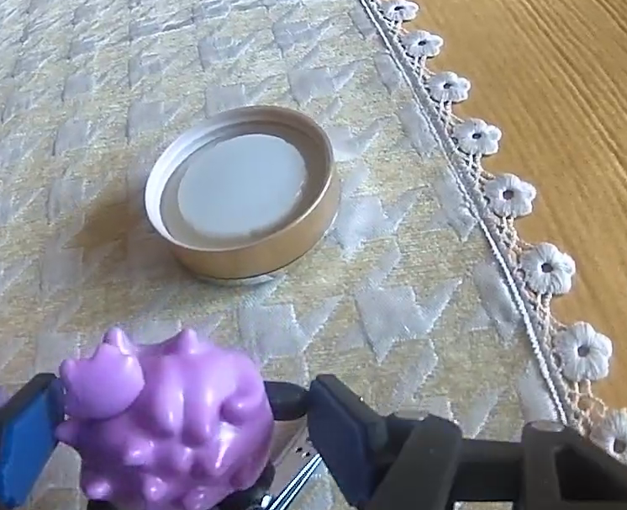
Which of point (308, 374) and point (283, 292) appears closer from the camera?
point (308, 374)

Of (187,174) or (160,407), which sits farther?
(187,174)

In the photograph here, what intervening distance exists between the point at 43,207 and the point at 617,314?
25.8 centimetres

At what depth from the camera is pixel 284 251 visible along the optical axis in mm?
226

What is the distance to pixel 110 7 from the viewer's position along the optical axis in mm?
392

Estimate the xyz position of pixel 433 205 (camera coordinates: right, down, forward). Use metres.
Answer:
(0.047, -0.019, 0.242)

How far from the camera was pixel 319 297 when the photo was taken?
0.228 m

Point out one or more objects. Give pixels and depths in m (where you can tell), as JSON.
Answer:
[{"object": "yellow cloth", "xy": [622, 136], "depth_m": 0.244}, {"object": "metal nail clipper", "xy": [281, 487]}]

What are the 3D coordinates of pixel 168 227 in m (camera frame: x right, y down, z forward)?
(-0.055, -0.010, 0.233)

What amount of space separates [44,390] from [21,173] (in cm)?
23.2

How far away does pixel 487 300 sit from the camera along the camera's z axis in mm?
214

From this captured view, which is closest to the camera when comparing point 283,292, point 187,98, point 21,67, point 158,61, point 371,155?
point 283,292

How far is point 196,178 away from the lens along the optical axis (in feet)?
0.811

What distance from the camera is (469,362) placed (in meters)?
0.202

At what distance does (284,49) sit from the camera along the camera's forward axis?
1.050 feet

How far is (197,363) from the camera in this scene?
0.410 ft

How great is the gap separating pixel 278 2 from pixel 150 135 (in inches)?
4.59

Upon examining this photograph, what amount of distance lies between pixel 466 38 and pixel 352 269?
5.78 inches
